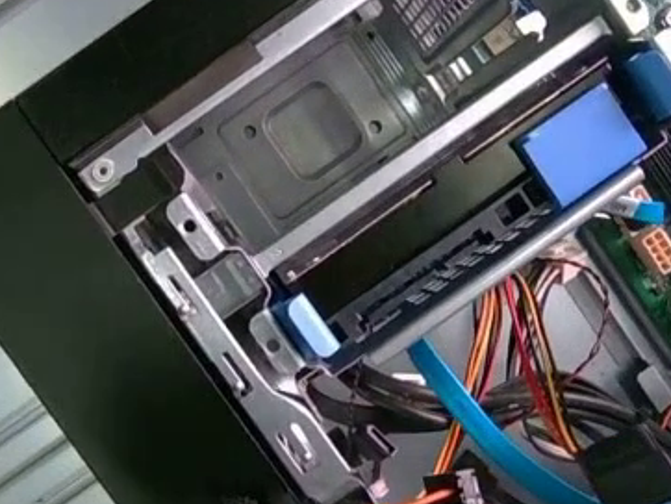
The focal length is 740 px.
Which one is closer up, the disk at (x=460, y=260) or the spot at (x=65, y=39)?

the disk at (x=460, y=260)

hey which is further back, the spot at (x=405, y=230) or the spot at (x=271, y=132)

the spot at (x=271, y=132)

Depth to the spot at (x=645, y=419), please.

296 mm

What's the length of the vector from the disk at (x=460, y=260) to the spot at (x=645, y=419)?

150 mm

